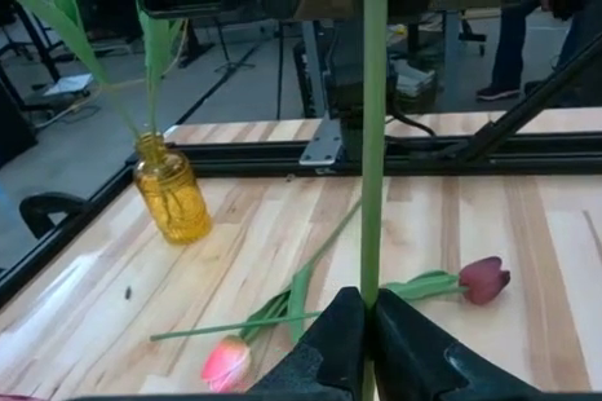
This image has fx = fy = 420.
Which word, right or left, makes 'the pink tulip @ x=225, y=368 is not to the ___ of the gripper' false from the camera's view?
[A] right
[B] left
[B] left
With x counting up from the image's left edge, would assigning the yellow vase's x to the dark red tulip @ x=483, y=277 by mistake give an x that is too small or too large?
[A] too large
[B] too small
[B] too small
In the picture, if the yellow vase slid a little to the left, would the sideways gap between the yellow vase and the dark red tulip @ x=483, y=277 widen?
[A] yes
[B] no
[A] yes
Which way should the gripper move sideways to back away from the pink tulip @ x=225, y=368, left or right, from the camera's view?
[A] left
[B] right
[B] right
